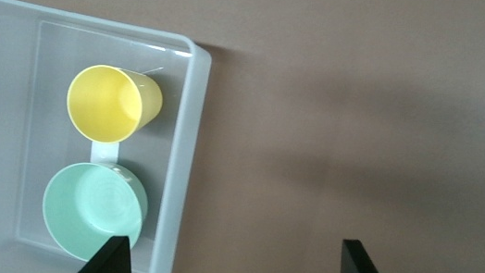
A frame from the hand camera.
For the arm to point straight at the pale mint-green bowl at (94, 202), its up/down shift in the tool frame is 6.2 centimetres down.
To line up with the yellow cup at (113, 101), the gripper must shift left.
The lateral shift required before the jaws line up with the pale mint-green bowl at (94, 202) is 19.7 centimetres left.
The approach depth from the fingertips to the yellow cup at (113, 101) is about 25.2 centimetres.
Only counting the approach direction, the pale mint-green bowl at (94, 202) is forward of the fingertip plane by 28.1 centimetres.
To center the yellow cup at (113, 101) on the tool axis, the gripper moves 15.7 centimetres left and 6.6 centimetres up.
